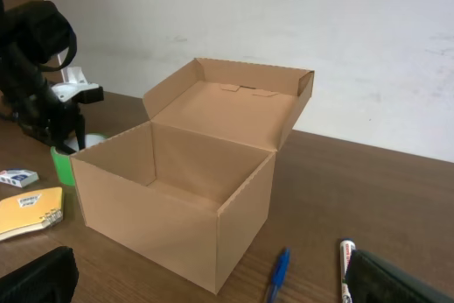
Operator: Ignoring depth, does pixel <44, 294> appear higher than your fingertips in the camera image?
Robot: no
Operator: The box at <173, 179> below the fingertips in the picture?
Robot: no
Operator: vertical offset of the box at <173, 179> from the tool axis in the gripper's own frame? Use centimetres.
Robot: down by 14.3
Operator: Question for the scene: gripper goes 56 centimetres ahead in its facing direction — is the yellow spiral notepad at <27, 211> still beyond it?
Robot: no
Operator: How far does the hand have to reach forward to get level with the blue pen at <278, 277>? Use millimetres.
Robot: 140
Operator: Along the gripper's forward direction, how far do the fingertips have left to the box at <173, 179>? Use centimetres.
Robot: 31.2
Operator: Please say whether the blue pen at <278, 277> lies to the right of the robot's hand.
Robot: yes
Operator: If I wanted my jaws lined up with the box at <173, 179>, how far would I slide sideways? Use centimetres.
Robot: left by 6.2
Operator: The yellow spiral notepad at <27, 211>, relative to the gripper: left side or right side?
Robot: left
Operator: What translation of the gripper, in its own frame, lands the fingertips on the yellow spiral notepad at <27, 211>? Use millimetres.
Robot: left by 241, then down by 144, then forward by 228
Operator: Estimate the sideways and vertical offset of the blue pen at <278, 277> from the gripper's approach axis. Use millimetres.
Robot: right by 66, then down by 160
